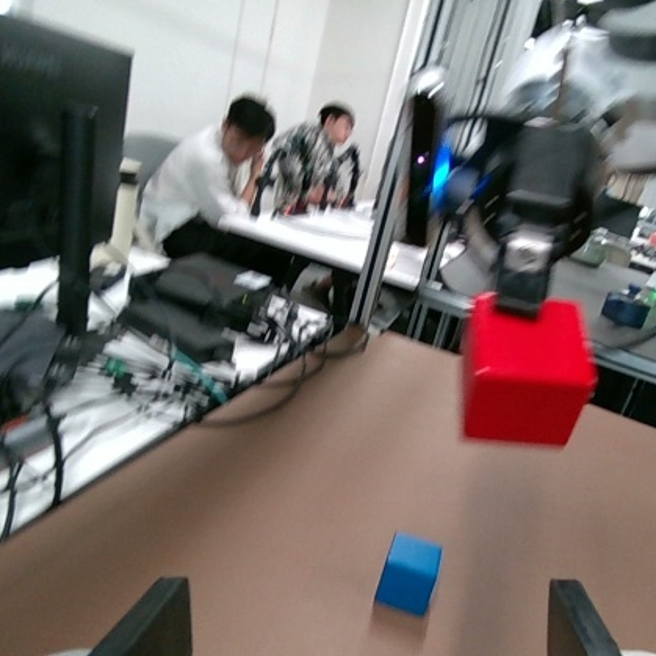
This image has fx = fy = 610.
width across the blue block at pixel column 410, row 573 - 4.9 centimetres
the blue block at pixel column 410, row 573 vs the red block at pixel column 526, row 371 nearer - the red block
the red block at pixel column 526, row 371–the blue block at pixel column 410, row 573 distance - 29.5 centimetres
